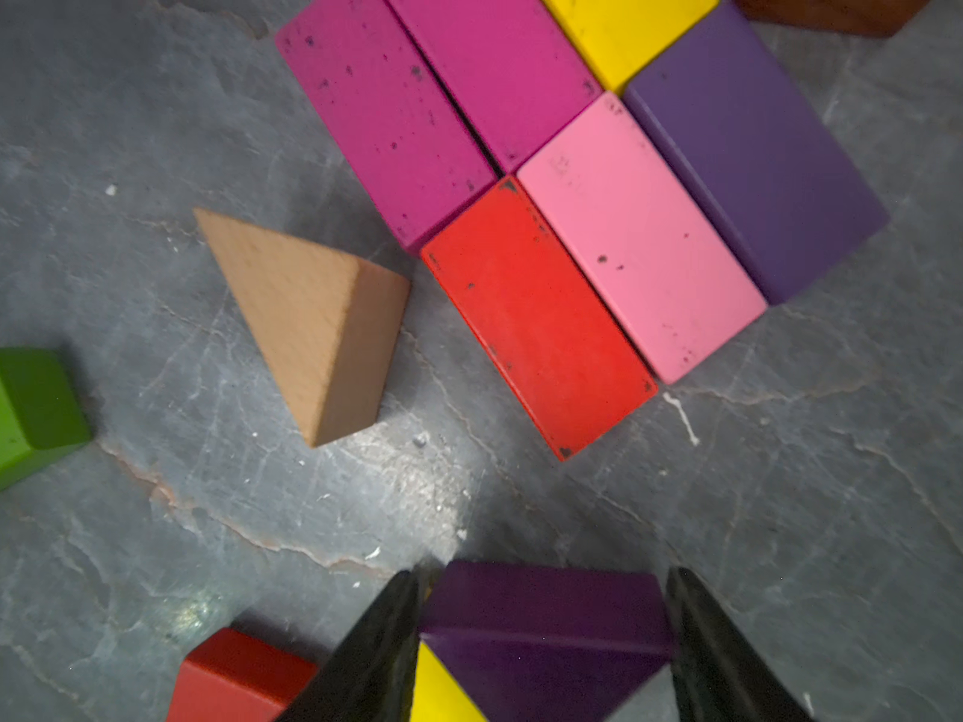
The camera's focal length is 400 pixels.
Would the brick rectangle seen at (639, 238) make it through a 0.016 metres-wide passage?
Nope

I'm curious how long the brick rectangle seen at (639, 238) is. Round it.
Approx. 0.06 metres

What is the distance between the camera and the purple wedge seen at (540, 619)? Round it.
Approx. 0.09 metres

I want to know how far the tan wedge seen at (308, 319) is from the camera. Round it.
Approx. 0.09 metres

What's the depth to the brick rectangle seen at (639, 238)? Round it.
Approx. 0.09 metres

